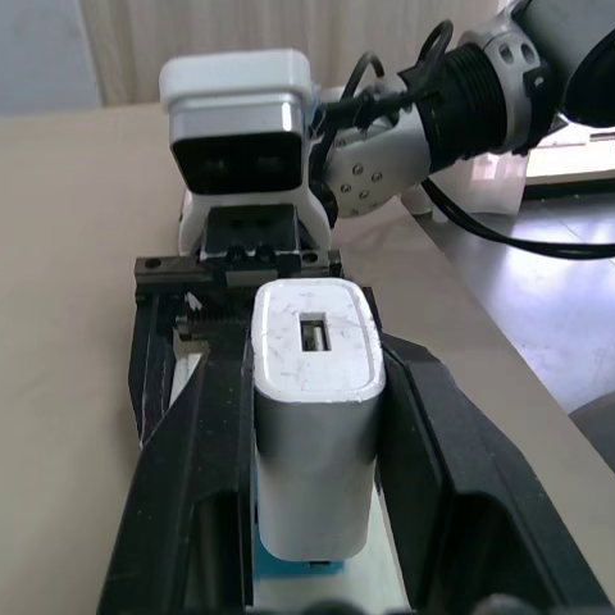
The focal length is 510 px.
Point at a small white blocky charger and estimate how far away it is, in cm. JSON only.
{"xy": [315, 417], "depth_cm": 8.2}
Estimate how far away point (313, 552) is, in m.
0.102
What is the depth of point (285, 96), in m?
0.157
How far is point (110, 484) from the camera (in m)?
0.186
